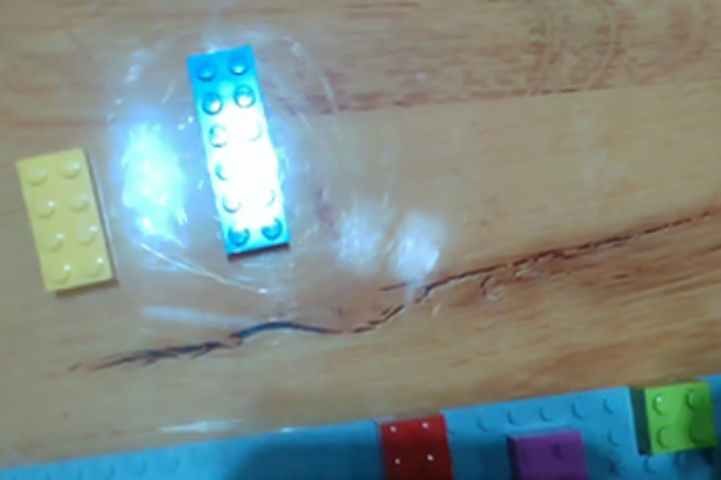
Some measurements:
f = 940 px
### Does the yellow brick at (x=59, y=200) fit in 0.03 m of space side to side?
Yes

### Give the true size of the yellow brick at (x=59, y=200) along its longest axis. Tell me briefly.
Measured end to end, the yellow brick at (x=59, y=200) is approximately 0.032 m.

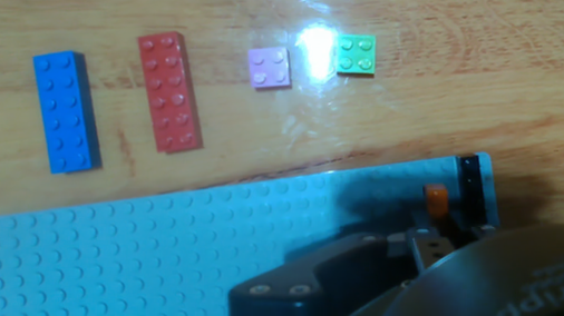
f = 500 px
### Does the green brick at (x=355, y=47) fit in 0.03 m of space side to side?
Yes

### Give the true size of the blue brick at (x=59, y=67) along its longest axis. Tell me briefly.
Measured end to end, the blue brick at (x=59, y=67) is approximately 0.049 m.

